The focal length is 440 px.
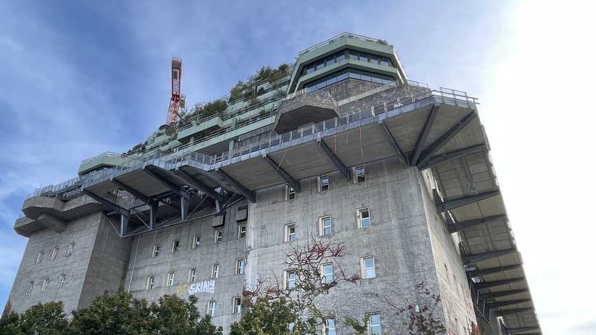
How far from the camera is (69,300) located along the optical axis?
127 feet

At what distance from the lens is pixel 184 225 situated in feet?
136

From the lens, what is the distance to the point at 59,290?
40231mm

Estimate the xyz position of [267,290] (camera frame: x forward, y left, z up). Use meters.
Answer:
(28.48, 1.99, -7.99)

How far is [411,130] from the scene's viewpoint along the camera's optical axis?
94.6 ft

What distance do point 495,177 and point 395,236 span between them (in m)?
10.3

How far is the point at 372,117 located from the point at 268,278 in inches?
501

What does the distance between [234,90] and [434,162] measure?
34131mm

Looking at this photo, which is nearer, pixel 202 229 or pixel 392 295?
pixel 392 295

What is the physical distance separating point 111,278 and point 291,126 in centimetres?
2259

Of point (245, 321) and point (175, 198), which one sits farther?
point (175, 198)

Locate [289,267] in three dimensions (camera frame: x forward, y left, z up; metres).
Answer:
(29.56, 0.61, -6.69)

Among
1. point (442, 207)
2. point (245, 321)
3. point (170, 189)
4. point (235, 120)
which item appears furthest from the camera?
point (235, 120)

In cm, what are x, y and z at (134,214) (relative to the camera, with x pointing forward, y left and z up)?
(4410, 1662, -472)

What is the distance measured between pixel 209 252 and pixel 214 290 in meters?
3.89

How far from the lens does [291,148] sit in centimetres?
3044

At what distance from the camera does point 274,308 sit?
21.0 metres

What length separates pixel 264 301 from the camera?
22.6m

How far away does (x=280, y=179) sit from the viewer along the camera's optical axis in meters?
33.7

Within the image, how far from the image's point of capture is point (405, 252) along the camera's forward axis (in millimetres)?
26928

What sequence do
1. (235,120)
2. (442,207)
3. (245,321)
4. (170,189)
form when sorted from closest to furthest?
(245,321), (442,207), (170,189), (235,120)

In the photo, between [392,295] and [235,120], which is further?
[235,120]

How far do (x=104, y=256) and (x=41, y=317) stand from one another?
53.9 feet
